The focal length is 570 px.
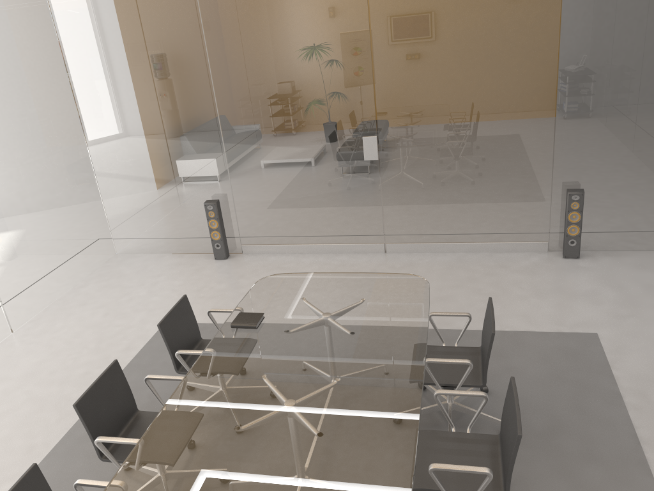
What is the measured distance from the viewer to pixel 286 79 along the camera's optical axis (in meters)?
5.80

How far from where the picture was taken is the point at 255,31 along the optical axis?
5671 millimetres

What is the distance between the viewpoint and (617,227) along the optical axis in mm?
5700

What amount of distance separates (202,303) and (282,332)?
2269 millimetres

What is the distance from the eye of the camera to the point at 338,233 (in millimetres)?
6376

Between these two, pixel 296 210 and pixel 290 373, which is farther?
pixel 296 210

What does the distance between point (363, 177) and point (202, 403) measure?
11.7ft

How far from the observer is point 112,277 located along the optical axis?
6510mm

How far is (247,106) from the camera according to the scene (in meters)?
6.01

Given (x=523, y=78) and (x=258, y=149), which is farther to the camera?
(x=258, y=149)

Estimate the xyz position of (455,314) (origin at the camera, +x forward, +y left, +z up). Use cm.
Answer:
(376, -85, -46)

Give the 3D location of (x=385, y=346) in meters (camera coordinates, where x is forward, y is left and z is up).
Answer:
(3.36, -0.35, -0.60)

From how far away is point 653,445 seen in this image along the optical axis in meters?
3.39

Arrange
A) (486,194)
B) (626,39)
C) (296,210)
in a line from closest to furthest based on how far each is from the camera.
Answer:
(626,39) → (486,194) → (296,210)

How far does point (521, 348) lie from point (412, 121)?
2506 millimetres

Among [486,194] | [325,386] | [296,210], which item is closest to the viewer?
[325,386]

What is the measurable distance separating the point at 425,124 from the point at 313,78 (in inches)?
48.2

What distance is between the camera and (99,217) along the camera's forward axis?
270 inches

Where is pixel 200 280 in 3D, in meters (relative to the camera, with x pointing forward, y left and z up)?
(6.18, 1.38, -0.39)

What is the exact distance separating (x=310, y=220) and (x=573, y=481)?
154 inches

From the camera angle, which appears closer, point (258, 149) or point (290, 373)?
point (290, 373)

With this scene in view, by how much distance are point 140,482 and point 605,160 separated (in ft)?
16.2

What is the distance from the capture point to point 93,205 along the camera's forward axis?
675 cm
